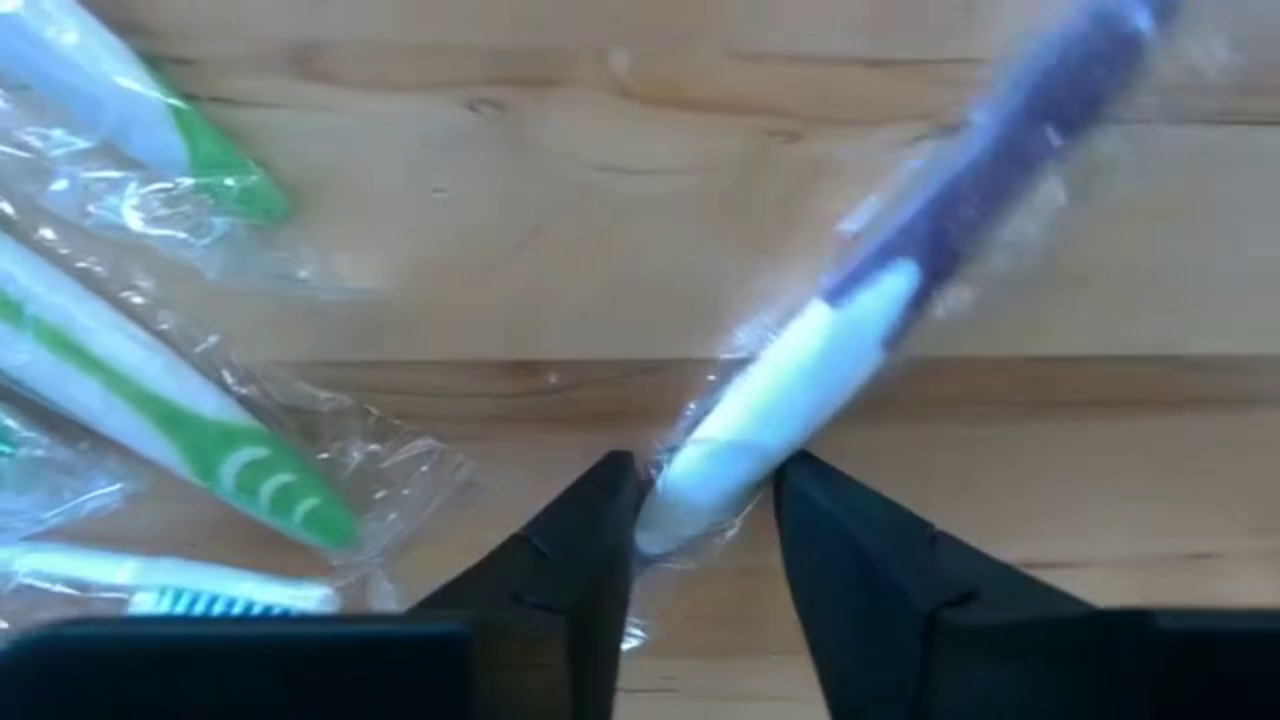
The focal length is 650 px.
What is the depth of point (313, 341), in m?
0.086
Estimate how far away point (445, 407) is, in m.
0.092
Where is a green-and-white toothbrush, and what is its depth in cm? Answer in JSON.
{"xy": [83, 357], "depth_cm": 8.2}
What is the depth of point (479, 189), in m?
0.079
